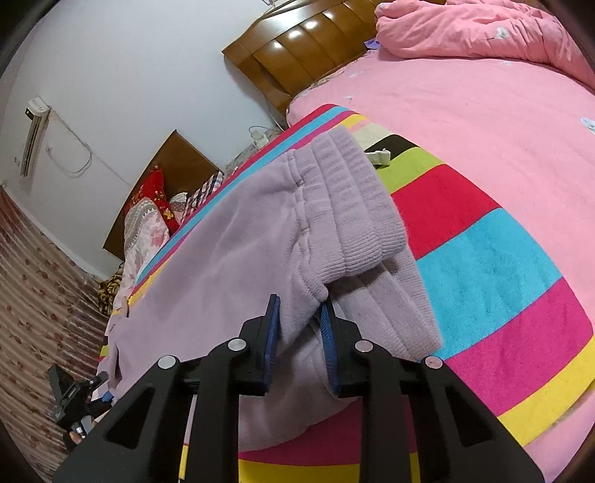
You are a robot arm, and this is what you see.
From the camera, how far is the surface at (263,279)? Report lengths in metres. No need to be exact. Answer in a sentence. In this image, the depth of the surface at (263,279) is roughly 0.15 metres.
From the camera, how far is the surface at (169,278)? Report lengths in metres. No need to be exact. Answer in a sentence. In this image, the depth of the surface at (169,278) is roughly 0.26 metres.
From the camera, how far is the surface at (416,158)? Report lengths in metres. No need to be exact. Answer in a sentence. In this image, the depth of the surface at (416,158) is roughly 0.18 metres.
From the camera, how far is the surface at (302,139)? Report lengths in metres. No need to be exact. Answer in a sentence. In this image, the depth of the surface at (302,139) is roughly 0.37 metres.
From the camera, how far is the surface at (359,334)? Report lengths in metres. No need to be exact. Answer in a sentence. In this image, the depth of the surface at (359,334) is roughly 0.09 metres.
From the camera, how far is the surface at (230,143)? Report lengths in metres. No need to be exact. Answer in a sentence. In this image, the depth of the surface at (230,143) is roughly 1.47 metres.
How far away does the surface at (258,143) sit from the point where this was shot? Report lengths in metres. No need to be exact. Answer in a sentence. Relative to the camera, the surface at (258,143) sits at a depth of 1.27 metres.
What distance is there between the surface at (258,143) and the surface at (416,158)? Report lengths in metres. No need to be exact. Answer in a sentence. The real-world distance between the surface at (258,143) and the surface at (416,158) is approximately 1.27 metres.
